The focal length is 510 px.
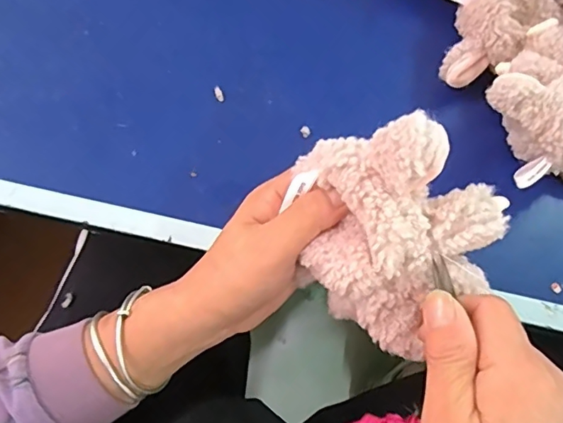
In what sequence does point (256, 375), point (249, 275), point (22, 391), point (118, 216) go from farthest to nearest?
point (256, 375) > point (118, 216) > point (22, 391) > point (249, 275)

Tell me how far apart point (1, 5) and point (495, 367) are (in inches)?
19.82

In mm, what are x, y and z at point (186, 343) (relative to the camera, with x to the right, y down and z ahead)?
(-59, 82, 316)

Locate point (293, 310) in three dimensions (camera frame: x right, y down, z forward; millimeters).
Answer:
(21, 173, 891)

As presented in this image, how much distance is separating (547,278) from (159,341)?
28.5 centimetres

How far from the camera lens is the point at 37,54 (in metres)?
0.439

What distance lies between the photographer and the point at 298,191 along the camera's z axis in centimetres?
28.8

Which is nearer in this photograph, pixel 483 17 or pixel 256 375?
pixel 483 17

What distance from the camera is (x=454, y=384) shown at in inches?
8.85

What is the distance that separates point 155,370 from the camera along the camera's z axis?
0.326 meters

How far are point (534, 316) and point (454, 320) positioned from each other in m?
0.171

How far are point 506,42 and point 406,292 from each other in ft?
0.836

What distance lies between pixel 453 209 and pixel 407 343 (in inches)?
3.09

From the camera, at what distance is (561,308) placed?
0.372 meters

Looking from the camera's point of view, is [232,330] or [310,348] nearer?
[232,330]

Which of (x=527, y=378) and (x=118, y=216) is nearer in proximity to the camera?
(x=527, y=378)

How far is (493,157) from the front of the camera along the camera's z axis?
0.424 meters

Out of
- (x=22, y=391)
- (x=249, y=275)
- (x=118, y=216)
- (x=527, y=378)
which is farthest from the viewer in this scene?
(x=118, y=216)

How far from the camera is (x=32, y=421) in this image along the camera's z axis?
31.0cm

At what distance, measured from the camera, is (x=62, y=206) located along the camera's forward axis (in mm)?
389

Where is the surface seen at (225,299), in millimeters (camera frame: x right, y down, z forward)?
(-32, 50, 292)

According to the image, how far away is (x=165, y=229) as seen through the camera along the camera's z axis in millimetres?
384

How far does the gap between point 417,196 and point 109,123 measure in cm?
27.1
